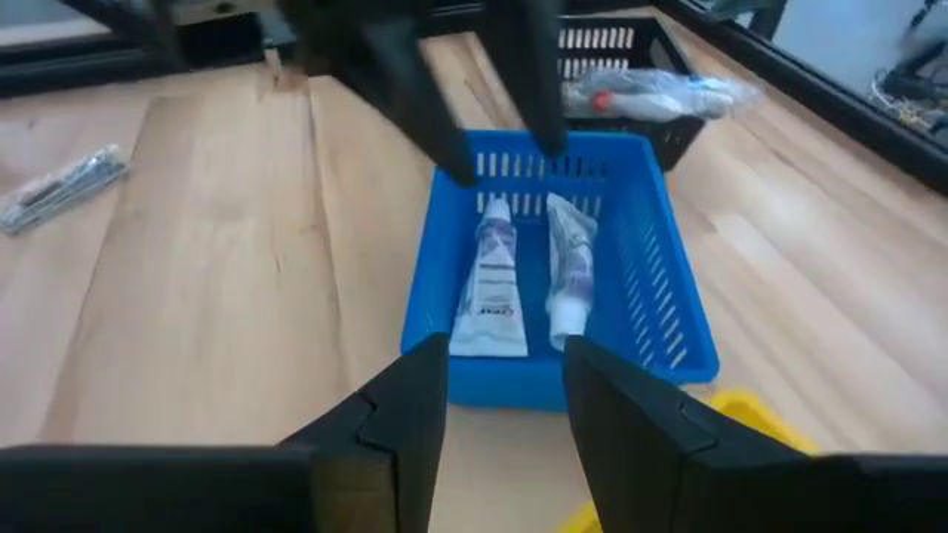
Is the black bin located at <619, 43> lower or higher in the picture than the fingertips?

higher

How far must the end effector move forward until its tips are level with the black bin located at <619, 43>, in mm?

roughly 348 millimetres

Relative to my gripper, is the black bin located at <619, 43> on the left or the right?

right

